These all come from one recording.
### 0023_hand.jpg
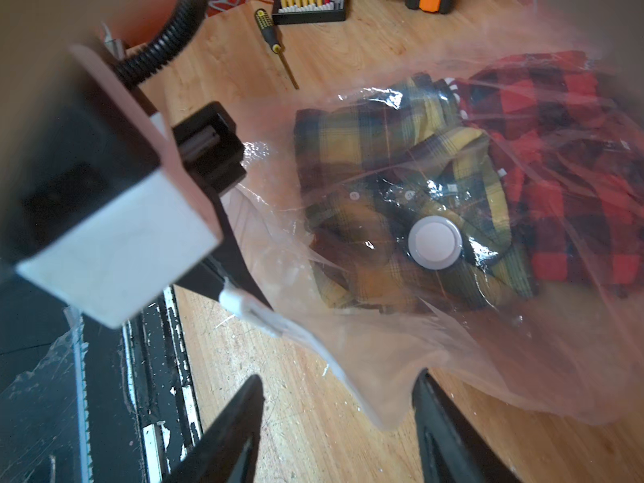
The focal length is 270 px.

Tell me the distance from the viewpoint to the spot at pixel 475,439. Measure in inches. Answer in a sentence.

Looking through the camera, the spot at pixel 475,439 is about 2.6 inches away.

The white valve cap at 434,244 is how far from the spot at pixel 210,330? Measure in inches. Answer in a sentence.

The real-world distance between the spot at pixel 210,330 and the white valve cap at 434,244 is approximately 11.4 inches.

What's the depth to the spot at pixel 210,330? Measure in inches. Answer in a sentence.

The camera sees the spot at pixel 210,330 at a depth of 13.6 inches.

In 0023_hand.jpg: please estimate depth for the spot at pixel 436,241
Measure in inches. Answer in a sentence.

Measured from the camera, the spot at pixel 436,241 is 12.3 inches away.

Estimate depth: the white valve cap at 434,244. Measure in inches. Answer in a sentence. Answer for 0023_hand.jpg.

Relative to the camera, the white valve cap at 434,244 sits at a depth of 12.3 inches.

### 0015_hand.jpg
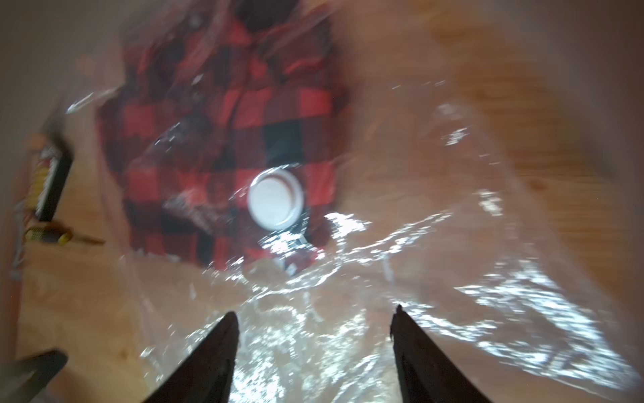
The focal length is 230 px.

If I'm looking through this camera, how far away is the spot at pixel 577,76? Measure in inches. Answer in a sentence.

Seen from the camera, the spot at pixel 577,76 lies at a depth of 6.7 inches.

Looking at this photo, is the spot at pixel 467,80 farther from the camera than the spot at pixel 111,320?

Nope.

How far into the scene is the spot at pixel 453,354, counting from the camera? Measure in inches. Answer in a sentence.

The range from the camera to the spot at pixel 453,354 is 7.6 inches.

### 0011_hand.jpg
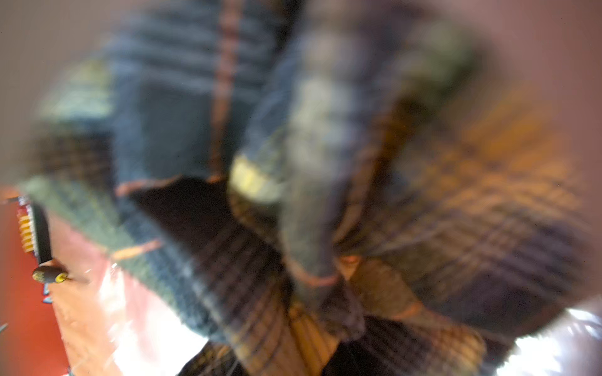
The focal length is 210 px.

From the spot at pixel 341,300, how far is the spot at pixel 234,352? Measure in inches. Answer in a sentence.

Between the spot at pixel 341,300 and the spot at pixel 234,352, the distance is 1.4 inches.

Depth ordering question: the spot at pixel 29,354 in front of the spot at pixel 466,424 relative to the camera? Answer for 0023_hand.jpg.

Nope.

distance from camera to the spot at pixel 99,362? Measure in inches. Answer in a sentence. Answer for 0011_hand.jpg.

The spot at pixel 99,362 is at a depth of 16.8 inches.

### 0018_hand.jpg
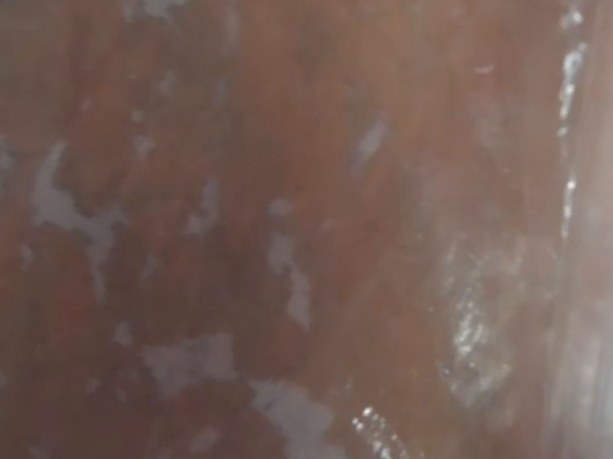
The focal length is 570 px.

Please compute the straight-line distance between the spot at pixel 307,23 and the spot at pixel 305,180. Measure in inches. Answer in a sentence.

From the spot at pixel 307,23 to the spot at pixel 305,180 it is 1.3 inches.

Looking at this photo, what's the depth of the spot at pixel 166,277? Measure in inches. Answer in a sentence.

In camera coordinates, the spot at pixel 166,277 has a depth of 6.0 inches.

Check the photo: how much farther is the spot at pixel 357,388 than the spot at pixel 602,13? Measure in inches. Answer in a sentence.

The depth offset of the spot at pixel 357,388 relative to the spot at pixel 602,13 is 0.8 inches.

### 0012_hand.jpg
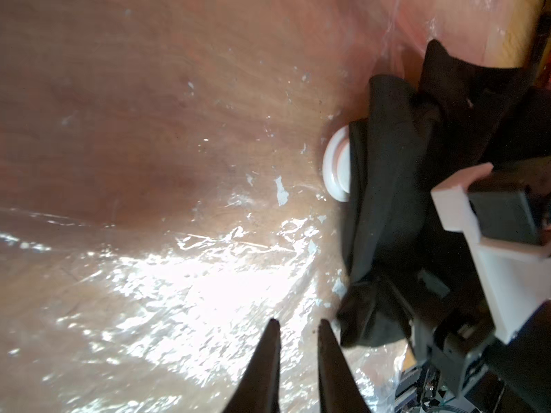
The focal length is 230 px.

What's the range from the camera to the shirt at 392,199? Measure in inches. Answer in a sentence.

The shirt at 392,199 lies at roughly 6.6 inches from the camera.

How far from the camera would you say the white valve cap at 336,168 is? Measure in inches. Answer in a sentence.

In this image, the depth of the white valve cap at 336,168 is roughly 7.0 inches.

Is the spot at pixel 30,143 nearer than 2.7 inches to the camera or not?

Nope.

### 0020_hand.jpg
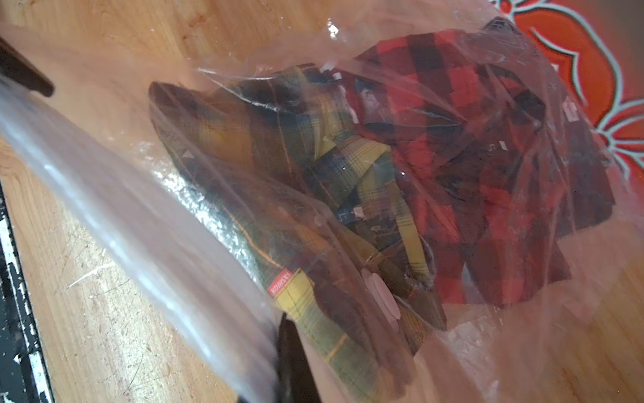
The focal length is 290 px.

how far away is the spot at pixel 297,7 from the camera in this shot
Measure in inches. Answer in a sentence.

From the viewpoint of this photo, the spot at pixel 297,7 is 16.0 inches away.

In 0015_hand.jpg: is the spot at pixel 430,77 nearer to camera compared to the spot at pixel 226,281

Yep.

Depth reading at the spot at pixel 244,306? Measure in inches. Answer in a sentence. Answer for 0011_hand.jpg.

In camera coordinates, the spot at pixel 244,306 has a depth of 2.6 inches.

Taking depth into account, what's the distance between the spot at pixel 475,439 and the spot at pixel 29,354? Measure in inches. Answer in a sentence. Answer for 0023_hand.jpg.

The estimated distance from the spot at pixel 29,354 to the spot at pixel 475,439 is 20.4 inches.

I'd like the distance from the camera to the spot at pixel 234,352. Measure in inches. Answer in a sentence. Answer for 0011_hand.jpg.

From the lens, the spot at pixel 234,352 is about 2.4 inches away.

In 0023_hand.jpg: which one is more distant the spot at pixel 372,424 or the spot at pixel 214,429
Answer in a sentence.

Comparing how far the spot at pixel 372,424 and the spot at pixel 214,429 are from the camera, the farther is the spot at pixel 372,424.

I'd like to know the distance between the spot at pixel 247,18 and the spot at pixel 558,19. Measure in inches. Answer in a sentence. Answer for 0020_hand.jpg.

From the spot at pixel 247,18 to the spot at pixel 558,19 it is 17.2 inches.

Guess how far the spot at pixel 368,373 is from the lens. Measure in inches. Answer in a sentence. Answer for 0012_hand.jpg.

The spot at pixel 368,373 has a depth from the camera of 10.6 inches.

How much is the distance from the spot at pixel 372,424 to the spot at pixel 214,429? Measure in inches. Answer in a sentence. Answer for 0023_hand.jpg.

The Euclidean distance from the spot at pixel 372,424 to the spot at pixel 214,429 measures 10.3 inches.

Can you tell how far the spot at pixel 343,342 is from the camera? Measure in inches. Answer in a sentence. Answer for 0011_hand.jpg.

The spot at pixel 343,342 is at a depth of 2.7 inches.

